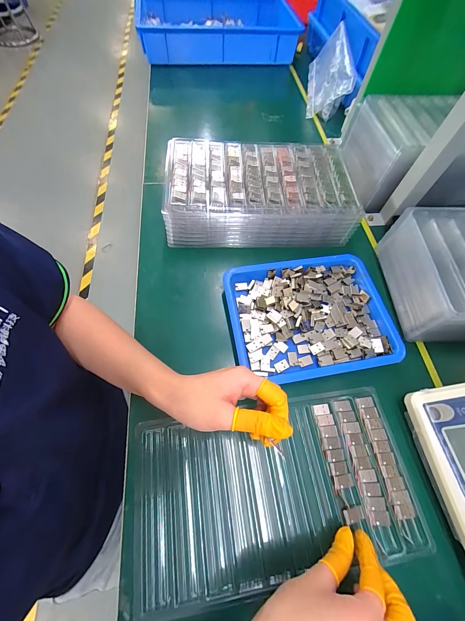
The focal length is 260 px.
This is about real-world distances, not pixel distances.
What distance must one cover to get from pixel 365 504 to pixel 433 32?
27.48 inches

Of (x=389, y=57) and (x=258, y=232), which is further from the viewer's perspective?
(x=389, y=57)

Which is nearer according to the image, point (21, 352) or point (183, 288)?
point (21, 352)

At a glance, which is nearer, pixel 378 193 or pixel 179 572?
pixel 179 572

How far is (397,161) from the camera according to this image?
40.3 cm

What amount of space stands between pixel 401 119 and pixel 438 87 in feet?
0.440

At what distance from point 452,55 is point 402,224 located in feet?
1.230

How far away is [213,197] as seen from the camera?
379 mm

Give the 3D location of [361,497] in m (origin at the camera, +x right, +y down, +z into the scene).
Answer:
(0.137, 0.199, 0.277)

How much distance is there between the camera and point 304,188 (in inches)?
15.71

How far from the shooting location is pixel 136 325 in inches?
14.05

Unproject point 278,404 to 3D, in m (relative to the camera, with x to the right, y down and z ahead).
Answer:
(0.042, 0.084, 0.234)

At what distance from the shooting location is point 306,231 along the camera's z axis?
16.06 inches

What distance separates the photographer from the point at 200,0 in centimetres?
78.2

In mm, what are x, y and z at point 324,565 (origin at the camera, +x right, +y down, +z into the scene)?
(79, 218, 223)

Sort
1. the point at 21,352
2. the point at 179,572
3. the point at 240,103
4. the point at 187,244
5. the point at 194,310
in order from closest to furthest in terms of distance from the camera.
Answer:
the point at 21,352 → the point at 179,572 → the point at 194,310 → the point at 187,244 → the point at 240,103

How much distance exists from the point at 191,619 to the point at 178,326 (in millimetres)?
286

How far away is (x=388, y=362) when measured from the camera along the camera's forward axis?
0.324 meters

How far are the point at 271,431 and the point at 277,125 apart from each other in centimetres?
69.2

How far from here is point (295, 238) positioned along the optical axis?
16.56 inches

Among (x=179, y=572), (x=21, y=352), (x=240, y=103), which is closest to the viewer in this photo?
(x=21, y=352)

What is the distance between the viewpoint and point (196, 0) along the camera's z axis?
0.787 metres

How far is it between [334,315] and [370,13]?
2.608 ft
